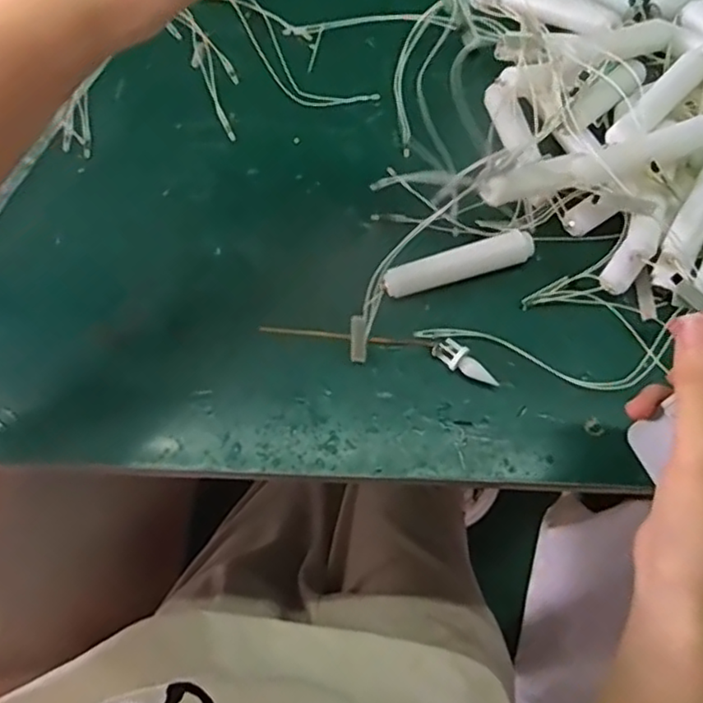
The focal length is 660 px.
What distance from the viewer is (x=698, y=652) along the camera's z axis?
0.233 metres

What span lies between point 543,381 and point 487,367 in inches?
1.25

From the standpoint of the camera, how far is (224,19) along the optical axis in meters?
0.482

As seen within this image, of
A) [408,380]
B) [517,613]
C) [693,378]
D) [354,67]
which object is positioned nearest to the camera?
[693,378]

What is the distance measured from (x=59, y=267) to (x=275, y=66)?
0.661 feet

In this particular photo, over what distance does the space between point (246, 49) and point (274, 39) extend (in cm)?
2.2

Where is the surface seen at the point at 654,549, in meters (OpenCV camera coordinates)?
(0.117, 0.076, 0.248)

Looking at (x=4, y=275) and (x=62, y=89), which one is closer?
(x=62, y=89)

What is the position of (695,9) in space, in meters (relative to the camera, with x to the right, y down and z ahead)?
(0.221, -0.220, 0.411)

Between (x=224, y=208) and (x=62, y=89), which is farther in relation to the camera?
(x=224, y=208)

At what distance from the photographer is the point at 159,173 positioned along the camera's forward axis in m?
0.440

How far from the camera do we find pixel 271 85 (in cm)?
45.9

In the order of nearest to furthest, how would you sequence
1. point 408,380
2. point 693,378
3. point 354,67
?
point 693,378 → point 408,380 → point 354,67

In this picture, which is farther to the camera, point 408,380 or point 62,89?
point 408,380

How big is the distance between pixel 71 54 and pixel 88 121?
0.239 metres

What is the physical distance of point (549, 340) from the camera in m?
0.376

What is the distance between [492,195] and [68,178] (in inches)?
11.10

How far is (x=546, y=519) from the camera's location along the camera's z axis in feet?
3.421

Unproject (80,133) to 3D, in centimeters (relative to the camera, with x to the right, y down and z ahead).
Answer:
(-18.2, -14.7, 45.3)

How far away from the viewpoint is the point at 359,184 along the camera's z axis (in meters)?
0.421

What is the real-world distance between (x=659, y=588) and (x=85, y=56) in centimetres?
29.0

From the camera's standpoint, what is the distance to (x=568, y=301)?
375mm

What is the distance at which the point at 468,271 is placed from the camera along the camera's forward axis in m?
0.385
